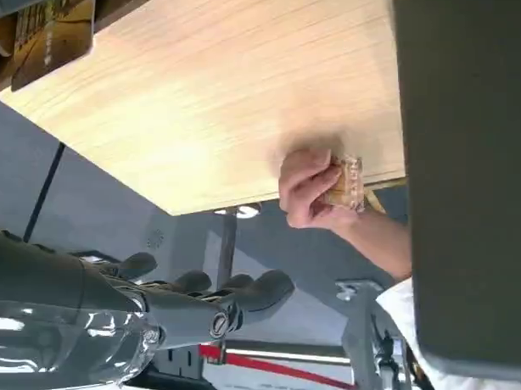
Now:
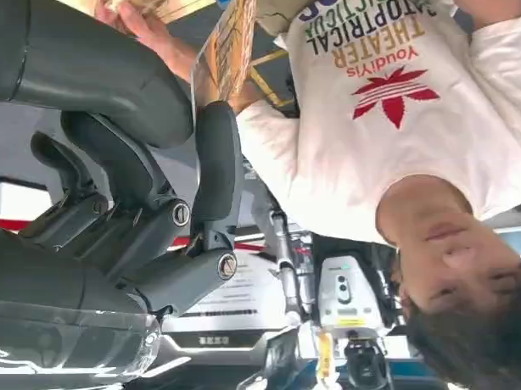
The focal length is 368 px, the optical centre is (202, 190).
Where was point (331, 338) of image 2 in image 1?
out of view
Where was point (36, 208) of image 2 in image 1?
hidden
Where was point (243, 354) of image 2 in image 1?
out of view
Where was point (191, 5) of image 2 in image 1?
[392, 170]
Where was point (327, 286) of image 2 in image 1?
out of view
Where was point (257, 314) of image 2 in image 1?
out of view
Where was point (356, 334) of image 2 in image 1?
out of view
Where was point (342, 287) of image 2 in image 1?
out of view
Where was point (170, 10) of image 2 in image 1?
[364, 172]
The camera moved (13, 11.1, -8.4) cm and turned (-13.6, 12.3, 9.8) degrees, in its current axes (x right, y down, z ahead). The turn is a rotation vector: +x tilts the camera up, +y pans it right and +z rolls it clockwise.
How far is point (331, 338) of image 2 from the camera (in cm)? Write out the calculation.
In image 1: out of view, so can't triangulate
Depth: about 175.4 cm
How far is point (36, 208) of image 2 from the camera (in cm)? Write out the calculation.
In image 1: hidden, so can't triangulate
Depth: about 351.3 cm
